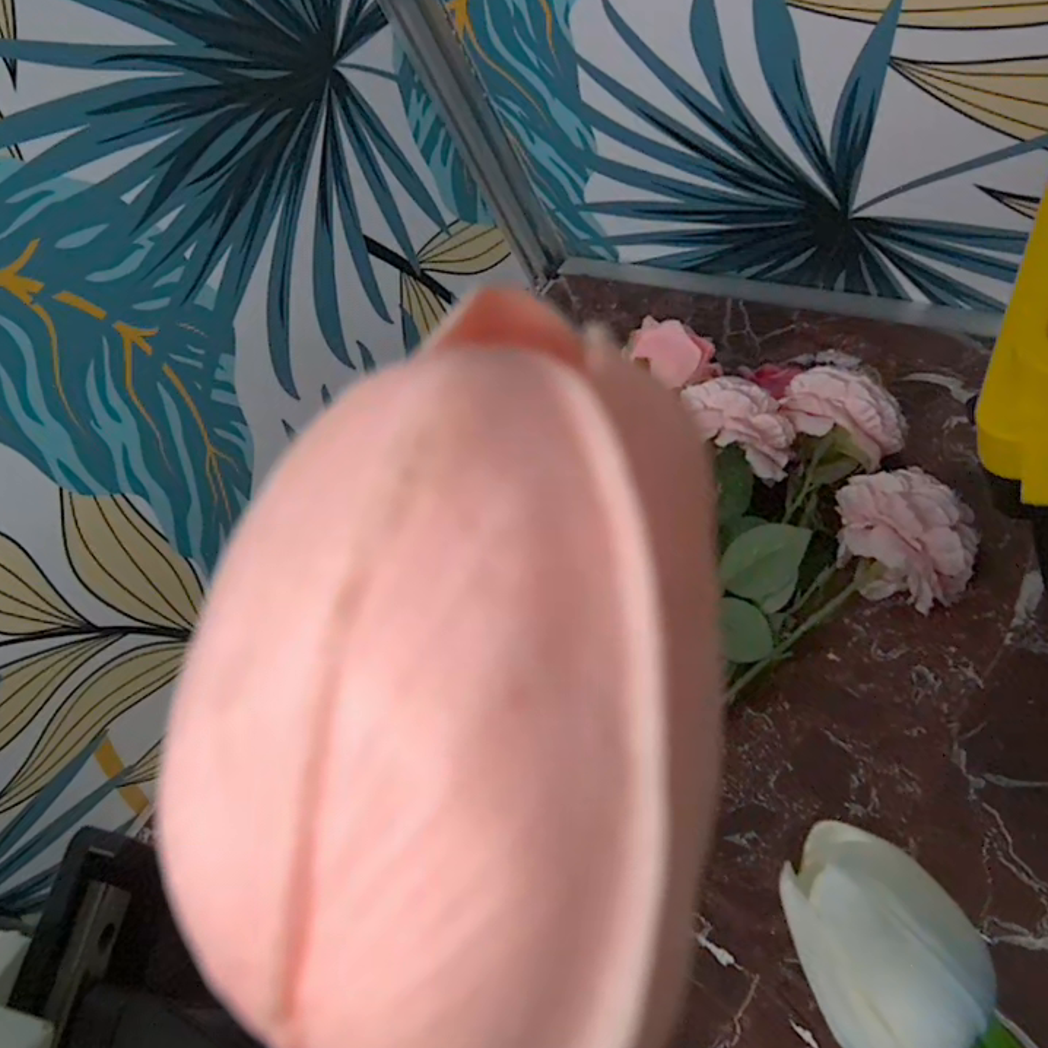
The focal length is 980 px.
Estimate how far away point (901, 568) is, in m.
0.540
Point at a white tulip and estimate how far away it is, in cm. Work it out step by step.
Pixel: (894, 953)
Edge pixels: (807, 976), (958, 909)
Apparent size = √((958 - 807)² + (976 - 909)²) = 165 px
Physical size ≈ 3.3 cm
Distance = focal length × physical size / apparent size = 980 × 3.3 / 165 = 19.6 cm
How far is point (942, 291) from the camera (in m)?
0.683
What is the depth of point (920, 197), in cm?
63.9
